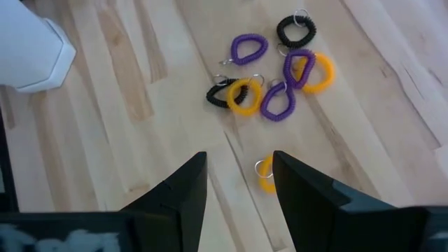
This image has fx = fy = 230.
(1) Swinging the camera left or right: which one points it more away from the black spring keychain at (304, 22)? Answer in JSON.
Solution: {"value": "left"}
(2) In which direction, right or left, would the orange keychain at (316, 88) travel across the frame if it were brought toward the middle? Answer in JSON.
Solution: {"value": "left"}
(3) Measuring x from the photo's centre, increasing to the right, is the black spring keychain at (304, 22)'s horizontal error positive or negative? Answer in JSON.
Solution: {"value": "positive"}
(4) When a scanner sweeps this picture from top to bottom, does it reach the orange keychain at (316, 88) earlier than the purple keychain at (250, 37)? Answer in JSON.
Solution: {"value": "no"}
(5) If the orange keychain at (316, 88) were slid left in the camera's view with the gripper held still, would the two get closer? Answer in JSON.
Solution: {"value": "yes"}
